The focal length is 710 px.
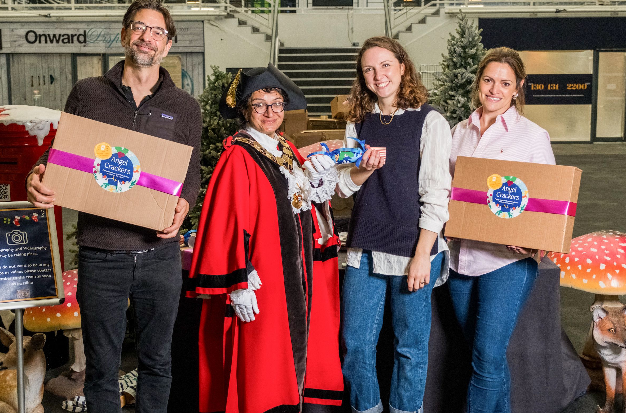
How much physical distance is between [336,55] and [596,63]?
651 centimetres

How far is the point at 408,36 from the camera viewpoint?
48.5 ft

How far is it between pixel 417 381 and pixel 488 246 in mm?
616

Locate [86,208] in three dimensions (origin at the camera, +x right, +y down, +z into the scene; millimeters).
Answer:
(-761, 8, 2379)

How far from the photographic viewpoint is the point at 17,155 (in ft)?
12.5

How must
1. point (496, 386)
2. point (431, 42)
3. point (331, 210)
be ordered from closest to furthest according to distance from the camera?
point (496, 386)
point (331, 210)
point (431, 42)

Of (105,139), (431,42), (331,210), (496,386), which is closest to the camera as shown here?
(105,139)

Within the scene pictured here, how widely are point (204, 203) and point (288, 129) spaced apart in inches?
168

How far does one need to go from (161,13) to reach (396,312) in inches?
56.5

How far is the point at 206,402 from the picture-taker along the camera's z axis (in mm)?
2860

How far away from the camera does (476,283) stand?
2854 millimetres

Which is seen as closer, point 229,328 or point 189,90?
point 229,328

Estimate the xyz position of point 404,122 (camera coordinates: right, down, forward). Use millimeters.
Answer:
(348, -321, 2700)

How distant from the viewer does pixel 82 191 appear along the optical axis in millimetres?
2386

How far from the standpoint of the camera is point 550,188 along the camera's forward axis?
2.62 meters

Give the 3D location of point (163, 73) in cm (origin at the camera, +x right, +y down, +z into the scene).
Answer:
(-56, -50, 265)

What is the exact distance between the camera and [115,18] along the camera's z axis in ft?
52.7

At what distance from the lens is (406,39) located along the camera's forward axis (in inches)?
582

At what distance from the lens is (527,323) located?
3184 mm

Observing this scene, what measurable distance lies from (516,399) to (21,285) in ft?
7.48

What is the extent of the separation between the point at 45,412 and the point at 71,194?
1622 mm

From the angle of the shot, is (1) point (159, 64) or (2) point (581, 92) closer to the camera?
(1) point (159, 64)
